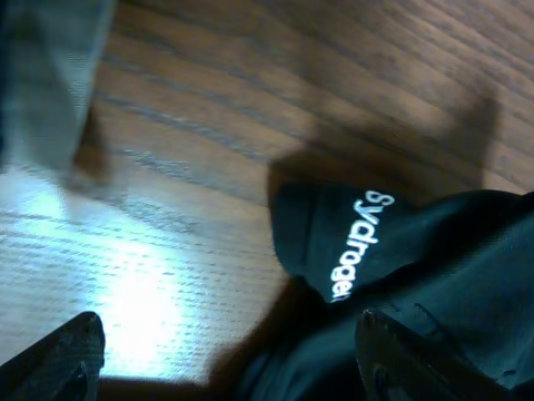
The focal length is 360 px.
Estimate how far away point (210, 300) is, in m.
0.15
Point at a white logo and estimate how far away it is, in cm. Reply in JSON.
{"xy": [359, 240], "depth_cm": 12.8}
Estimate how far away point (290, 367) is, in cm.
16.8
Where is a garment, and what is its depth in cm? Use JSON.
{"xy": [454, 265], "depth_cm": 12.8}
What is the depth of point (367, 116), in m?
0.14
